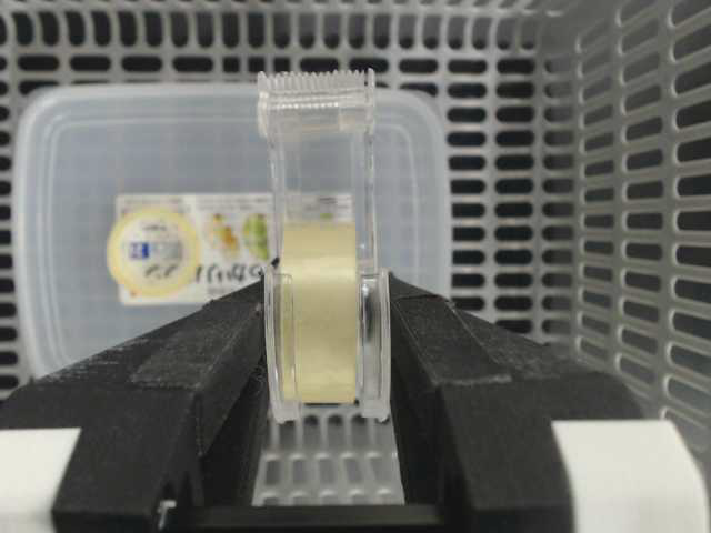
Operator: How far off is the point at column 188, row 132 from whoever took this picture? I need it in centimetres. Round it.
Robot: 35 centimetres
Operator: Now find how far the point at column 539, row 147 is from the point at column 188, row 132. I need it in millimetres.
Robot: 212 millimetres
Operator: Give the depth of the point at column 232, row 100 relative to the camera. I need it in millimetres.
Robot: 350 millimetres
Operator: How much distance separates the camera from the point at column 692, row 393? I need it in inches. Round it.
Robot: 13 inches
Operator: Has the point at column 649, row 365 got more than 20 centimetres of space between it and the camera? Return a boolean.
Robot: true
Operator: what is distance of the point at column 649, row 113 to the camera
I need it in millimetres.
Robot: 348 millimetres
